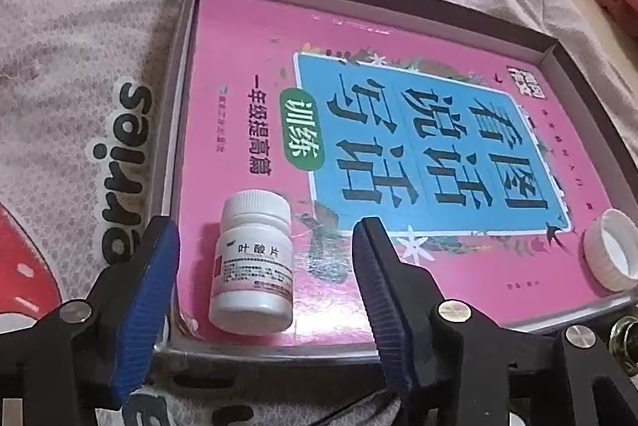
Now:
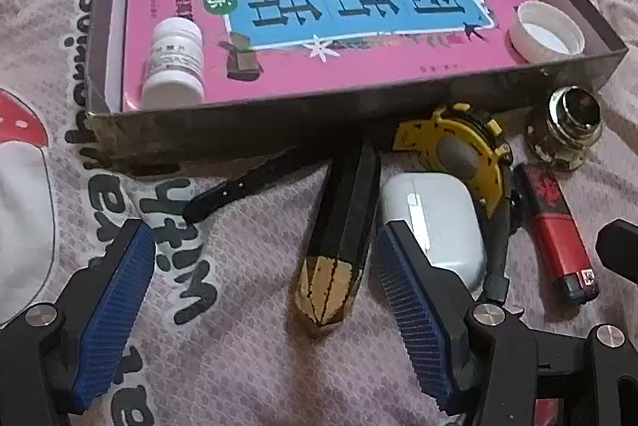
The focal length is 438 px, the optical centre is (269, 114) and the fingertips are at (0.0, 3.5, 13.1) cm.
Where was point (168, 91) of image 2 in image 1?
[251, 318]
